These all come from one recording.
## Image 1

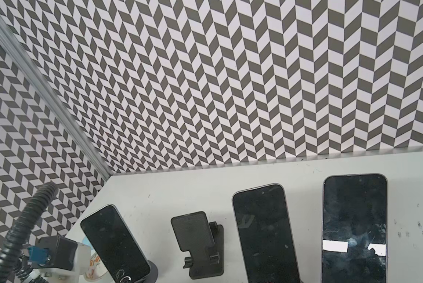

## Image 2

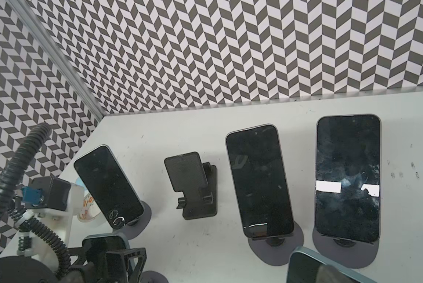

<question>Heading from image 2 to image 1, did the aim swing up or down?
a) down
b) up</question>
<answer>b</answer>
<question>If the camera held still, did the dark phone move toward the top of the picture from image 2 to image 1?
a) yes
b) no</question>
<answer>b</answer>
